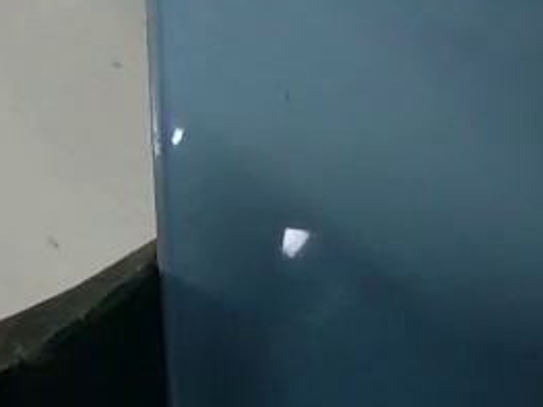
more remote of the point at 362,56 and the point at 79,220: point at 79,220
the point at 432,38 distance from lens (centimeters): 9.6
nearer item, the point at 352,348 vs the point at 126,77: point at 352,348
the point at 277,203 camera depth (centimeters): 10.9
